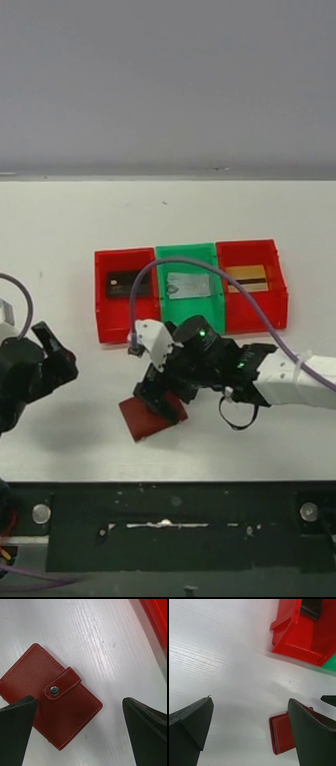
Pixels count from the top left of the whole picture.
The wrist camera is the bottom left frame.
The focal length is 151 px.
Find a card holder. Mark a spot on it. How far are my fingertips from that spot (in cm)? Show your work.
Where the fingertips would meet: at (79, 700), depth ≈ 14.9 cm
Card holder: at (46, 698), depth ≈ 16.6 cm
Ahead = object depth − fingertip depth = 16.6 − 14.9 = 1.7 cm
Right of the fingertips ≈ -3.6 cm
Down from the fingertips ≈ 0.0 cm
Straight-line distance = √(ahead² + right² + down²) = √(1.7² + (-3.6)² + 0.0²) = 4.0 cm
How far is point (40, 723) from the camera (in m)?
0.168
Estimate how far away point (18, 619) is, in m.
0.181
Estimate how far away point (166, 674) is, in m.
0.182
